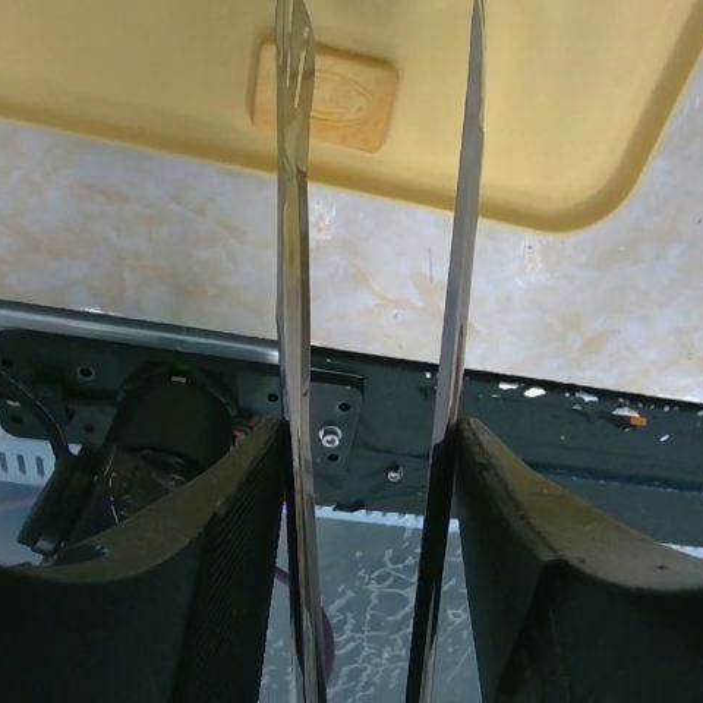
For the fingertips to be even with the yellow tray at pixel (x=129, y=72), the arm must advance 171 mm.
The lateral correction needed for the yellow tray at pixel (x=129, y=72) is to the left.
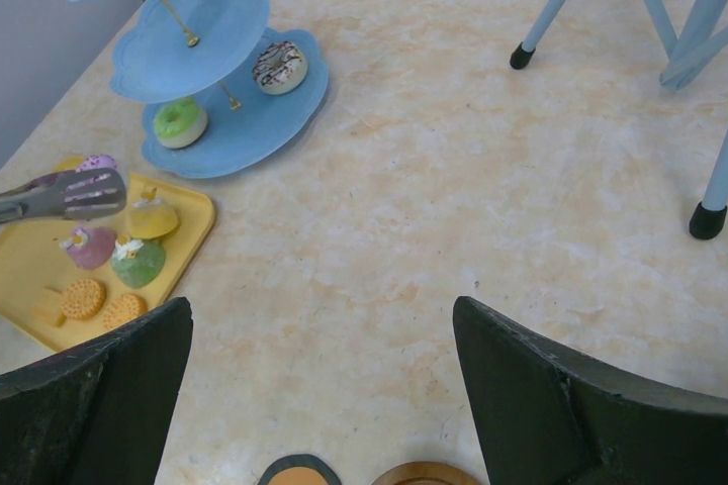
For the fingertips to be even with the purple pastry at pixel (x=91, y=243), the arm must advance 239 mm.
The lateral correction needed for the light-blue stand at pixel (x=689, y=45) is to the right.
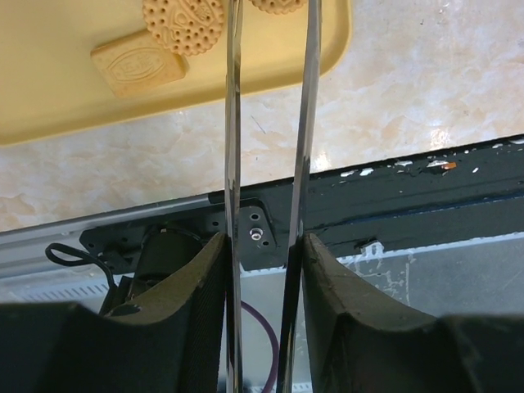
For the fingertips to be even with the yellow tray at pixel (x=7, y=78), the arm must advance 147 mm.
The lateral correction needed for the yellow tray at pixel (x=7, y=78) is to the left.
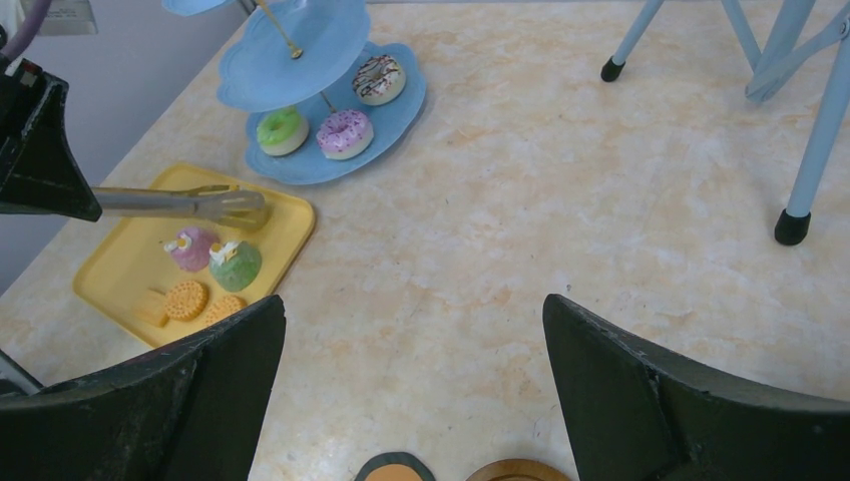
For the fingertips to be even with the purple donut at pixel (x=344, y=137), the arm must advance 345 mm.
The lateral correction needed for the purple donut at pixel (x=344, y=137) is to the left.
